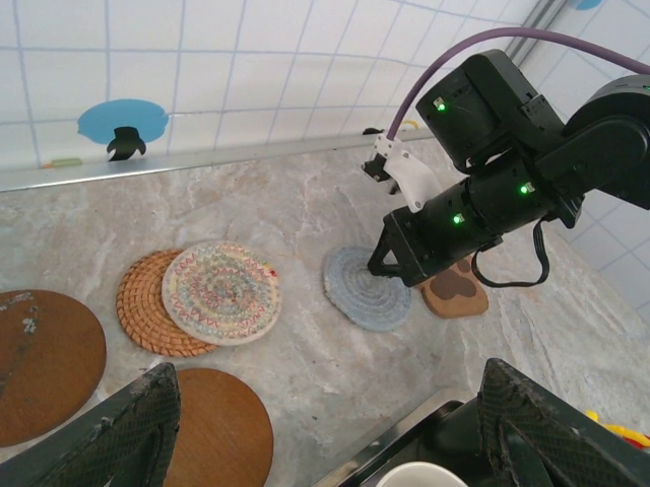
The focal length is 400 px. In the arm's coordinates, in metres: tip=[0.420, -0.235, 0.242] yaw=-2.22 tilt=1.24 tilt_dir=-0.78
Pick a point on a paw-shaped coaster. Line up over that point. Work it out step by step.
Paw-shaped coaster: pixel (452, 293)
Spot straight below the gripper: below the picture
Offset right in the picture ~ 0.239 m
Offset up in the picture ~ 0.229 m
Picture right, in the arm's axes = (cos(yaw), sin(yaw)) = (cos(-2.22), sin(-2.22)) = (-0.605, -0.797)
Picture up, in the arm's axes = (-sin(yaw), cos(yaw)) = (0.797, -0.605)
Move = offset right * picture right + offset up * picture up = 0.239 * (-0.605, -0.797) + 0.229 * (0.797, -0.605) = (0.038, -0.329) m
Target = tip + move = (0.420, -0.235) + (0.038, -0.329) = (0.458, -0.564) m
Distance to move = sqrt(0.038**2 + (-0.329)**2) = 0.331 m
Already lined up (within 0.02 m)? 0.331 >= 0.02, so no
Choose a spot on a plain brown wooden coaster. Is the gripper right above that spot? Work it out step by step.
Plain brown wooden coaster: pixel (53, 344)
Spot straight below the gripper: below the picture
Offset right in the picture ~ -0.127 m
Offset up in the picture ~ 0.098 m
Picture right, in the arm's axes = (cos(yaw), sin(yaw)) = (cos(-2.22), sin(-2.22)) = (-0.605, -0.797)
Picture up, in the arm's axes = (-sin(yaw), cos(yaw)) = (0.797, -0.605)
Move = offset right * picture right + offset up * picture up = -0.127 * (-0.605, -0.797) + 0.098 * (0.797, -0.605) = (0.155, 0.042) m
Target = tip + move = (0.420, -0.235) + (0.155, 0.042) = (0.575, -0.193) m
Distance to move = sqrt(0.155**2 + 0.042**2) = 0.161 m
Lined up (within 0.02 m)? 0.161 >= 0.02, so no
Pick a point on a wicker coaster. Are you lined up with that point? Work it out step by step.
Wicker coaster: pixel (145, 320)
Spot straight below the gripper: below the picture
Offset right in the picture ~ -0.073 m
Offset up in the picture ~ 0.131 m
Picture right, in the arm's axes = (cos(yaw), sin(yaw)) = (cos(-2.22), sin(-2.22)) = (-0.605, -0.797)
Picture up, in the arm's axes = (-sin(yaw), cos(yaw)) = (0.797, -0.605)
Move = offset right * picture right + offset up * picture up = -0.073 * (-0.605, -0.797) + 0.131 * (0.797, -0.605) = (0.149, -0.021) m
Target = tip + move = (0.420, -0.235) + (0.149, -0.021) = (0.569, -0.256) m
Distance to move = sqrt(0.149**2 + (-0.021)**2) = 0.150 m
Lined up (within 0.02 m)? 0.150 >= 0.02, so no
